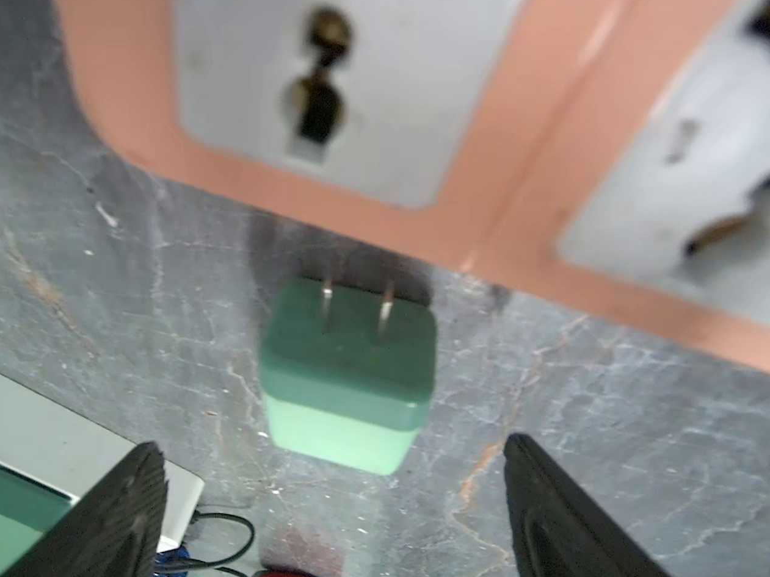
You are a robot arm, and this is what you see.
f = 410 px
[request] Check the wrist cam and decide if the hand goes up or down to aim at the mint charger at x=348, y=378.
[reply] up
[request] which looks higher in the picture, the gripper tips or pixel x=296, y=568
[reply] the gripper tips
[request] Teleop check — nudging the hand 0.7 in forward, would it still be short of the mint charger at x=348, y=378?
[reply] no
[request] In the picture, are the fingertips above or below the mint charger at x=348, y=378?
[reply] below
